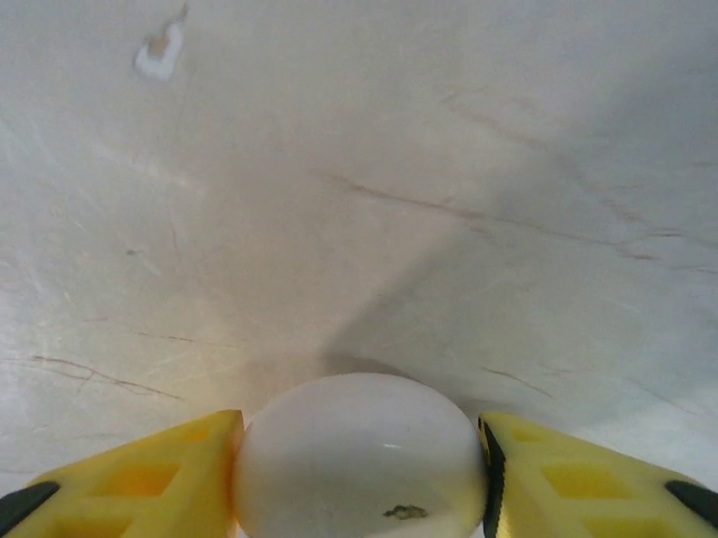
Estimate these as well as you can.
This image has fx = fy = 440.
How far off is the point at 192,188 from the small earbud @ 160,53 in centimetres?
2.1cm
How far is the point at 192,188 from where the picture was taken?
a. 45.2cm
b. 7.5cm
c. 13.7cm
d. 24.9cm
b
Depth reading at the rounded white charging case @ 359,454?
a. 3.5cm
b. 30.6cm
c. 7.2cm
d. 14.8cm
c
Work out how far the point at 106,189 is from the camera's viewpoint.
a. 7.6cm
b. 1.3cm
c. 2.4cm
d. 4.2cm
a
